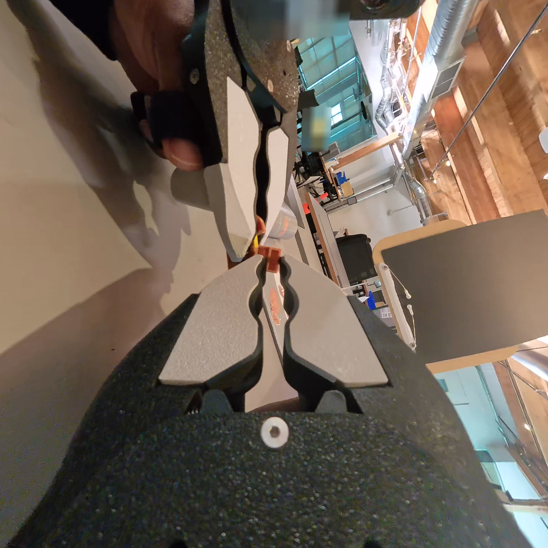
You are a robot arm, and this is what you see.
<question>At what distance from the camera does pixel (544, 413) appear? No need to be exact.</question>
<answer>Approximately 440 centimeters.</answer>
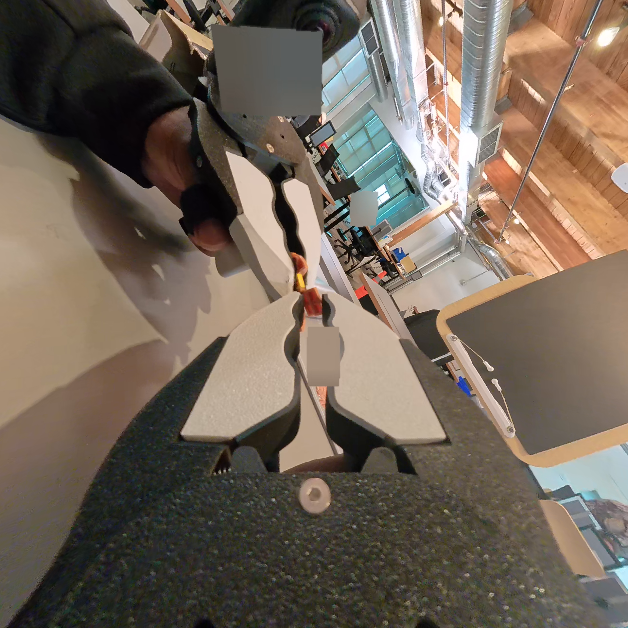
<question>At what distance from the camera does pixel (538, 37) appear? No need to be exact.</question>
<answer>Approximately 288 centimeters.</answer>
